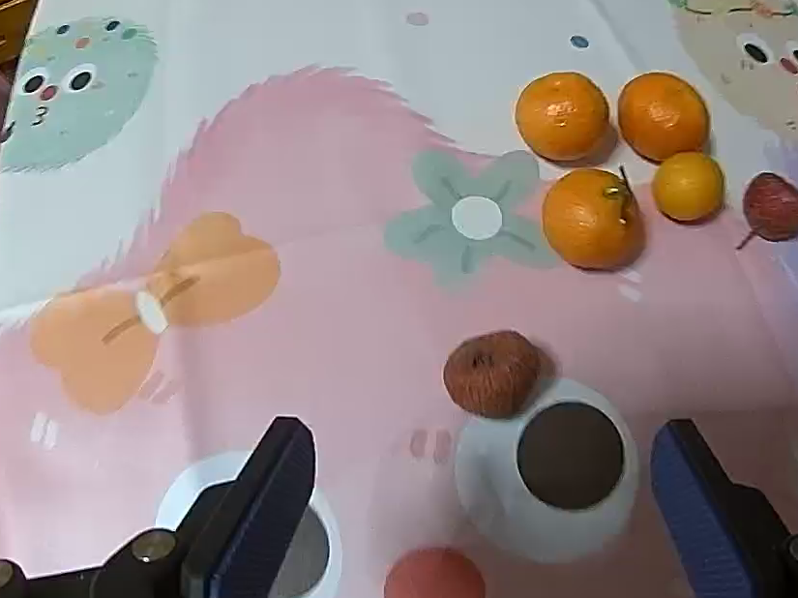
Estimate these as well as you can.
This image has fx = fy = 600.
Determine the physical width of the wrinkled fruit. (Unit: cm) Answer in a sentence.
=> It's about 3.2 cm across.
